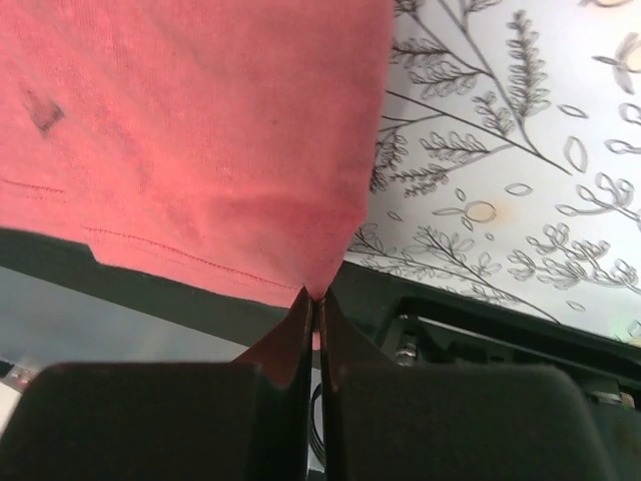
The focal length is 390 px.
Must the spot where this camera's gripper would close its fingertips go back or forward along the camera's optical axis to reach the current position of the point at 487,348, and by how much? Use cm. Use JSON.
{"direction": "forward", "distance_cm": 2.4}

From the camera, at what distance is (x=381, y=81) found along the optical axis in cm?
9.9

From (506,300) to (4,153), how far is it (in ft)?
0.694

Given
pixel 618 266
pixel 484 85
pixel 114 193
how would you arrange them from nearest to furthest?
pixel 484 85 → pixel 618 266 → pixel 114 193

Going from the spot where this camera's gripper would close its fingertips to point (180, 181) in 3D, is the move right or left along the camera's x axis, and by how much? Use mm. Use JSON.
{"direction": "left", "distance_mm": 48}

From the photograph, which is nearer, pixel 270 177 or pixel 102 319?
pixel 270 177

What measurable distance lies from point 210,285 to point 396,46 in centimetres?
12.6

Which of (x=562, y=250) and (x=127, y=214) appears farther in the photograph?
(x=127, y=214)

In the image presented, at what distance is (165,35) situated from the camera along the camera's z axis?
0.104 meters

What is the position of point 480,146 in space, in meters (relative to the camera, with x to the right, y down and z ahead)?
(0.044, -0.027, 0.107)

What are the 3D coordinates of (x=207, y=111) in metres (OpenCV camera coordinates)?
(-0.034, -0.040, 0.117)

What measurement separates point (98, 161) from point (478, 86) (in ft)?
0.431

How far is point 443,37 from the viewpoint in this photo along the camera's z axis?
0.089 meters

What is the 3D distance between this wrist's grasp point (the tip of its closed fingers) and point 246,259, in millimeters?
31

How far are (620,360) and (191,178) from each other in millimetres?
186

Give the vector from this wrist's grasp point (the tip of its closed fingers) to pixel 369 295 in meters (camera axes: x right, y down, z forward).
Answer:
(0.023, 0.004, 0.029)

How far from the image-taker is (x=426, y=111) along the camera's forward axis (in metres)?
0.104

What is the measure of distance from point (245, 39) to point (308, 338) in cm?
7.7

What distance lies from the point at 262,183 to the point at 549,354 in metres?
0.139

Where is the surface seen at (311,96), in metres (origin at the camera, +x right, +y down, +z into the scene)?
(-0.002, -0.040, 0.105)

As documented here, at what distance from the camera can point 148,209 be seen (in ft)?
0.506

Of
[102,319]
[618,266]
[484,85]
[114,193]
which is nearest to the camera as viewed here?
[484,85]

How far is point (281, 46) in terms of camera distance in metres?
0.097

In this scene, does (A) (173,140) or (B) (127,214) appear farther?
(B) (127,214)

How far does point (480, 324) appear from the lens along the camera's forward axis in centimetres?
16.9

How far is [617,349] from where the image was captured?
0.156 metres

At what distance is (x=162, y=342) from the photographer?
308mm
